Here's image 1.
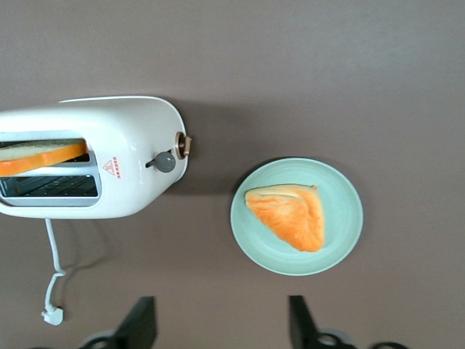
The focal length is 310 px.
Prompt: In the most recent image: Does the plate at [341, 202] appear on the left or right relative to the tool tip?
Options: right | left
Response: right

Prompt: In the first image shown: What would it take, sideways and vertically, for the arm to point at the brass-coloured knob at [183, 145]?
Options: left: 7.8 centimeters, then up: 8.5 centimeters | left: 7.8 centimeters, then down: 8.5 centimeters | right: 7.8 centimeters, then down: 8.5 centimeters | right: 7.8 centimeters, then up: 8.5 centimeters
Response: left: 7.8 centimeters, then up: 8.5 centimeters

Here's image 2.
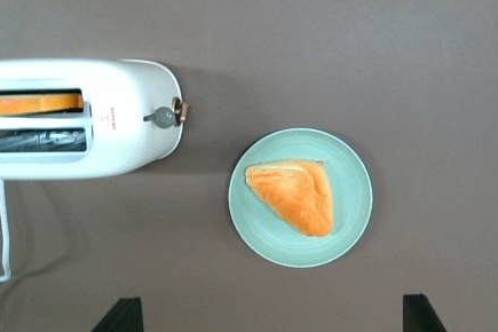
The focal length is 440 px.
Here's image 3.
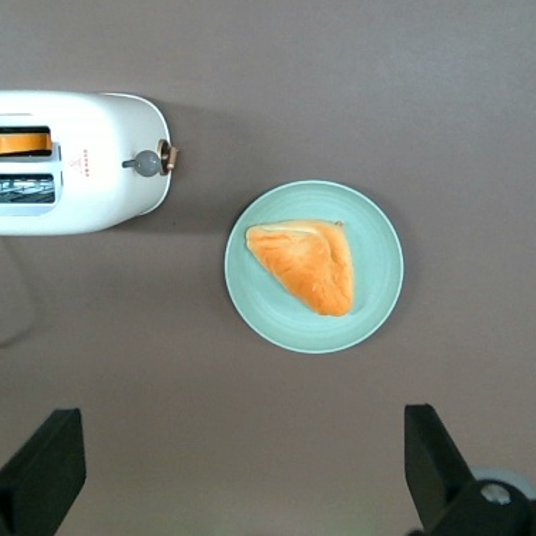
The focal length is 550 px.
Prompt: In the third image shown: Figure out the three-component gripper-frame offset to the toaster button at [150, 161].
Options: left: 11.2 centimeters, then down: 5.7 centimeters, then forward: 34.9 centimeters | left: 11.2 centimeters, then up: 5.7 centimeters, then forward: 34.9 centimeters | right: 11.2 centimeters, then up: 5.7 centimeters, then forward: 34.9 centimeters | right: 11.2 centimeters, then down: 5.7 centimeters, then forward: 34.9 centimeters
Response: left: 11.2 centimeters, then up: 5.7 centimeters, then forward: 34.9 centimeters

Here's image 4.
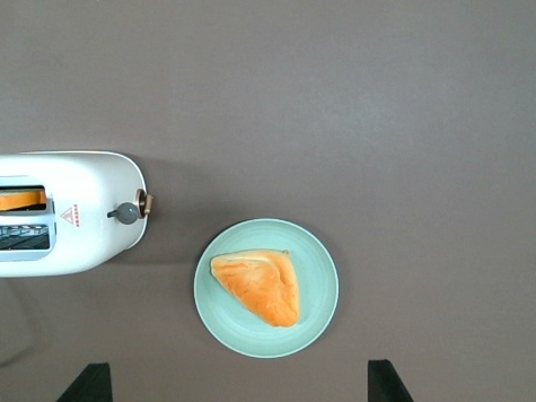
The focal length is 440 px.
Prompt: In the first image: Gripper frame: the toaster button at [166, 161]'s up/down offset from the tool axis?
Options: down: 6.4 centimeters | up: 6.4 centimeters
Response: up: 6.4 centimeters

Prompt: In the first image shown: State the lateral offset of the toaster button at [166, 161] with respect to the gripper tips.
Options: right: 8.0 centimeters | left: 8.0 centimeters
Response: left: 8.0 centimeters

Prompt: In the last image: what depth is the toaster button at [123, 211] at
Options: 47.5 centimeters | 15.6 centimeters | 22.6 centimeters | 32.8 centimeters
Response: 47.5 centimeters

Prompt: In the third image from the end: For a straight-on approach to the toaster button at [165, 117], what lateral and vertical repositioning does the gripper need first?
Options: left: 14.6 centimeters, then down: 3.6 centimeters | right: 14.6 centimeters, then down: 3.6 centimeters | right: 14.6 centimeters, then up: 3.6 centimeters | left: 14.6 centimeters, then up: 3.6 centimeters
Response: left: 14.6 centimeters, then up: 3.6 centimeters

